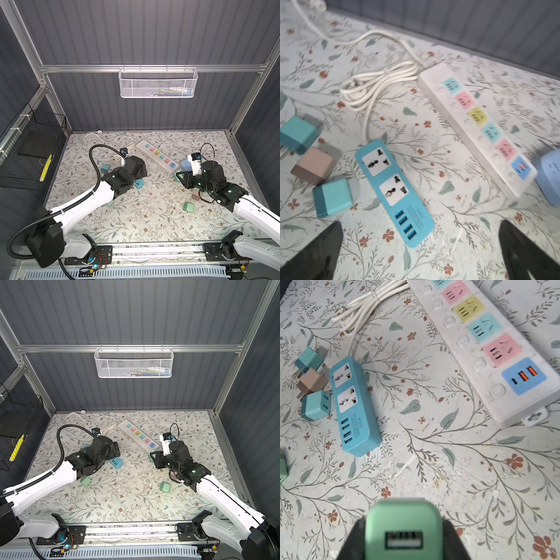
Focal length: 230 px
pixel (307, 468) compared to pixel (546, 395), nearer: pixel (546, 395)
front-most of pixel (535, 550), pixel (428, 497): pixel (535, 550)
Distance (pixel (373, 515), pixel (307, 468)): 35 centimetres
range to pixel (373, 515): 8 centimetres
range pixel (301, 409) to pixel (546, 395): 37 centimetres
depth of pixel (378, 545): 8 centimetres
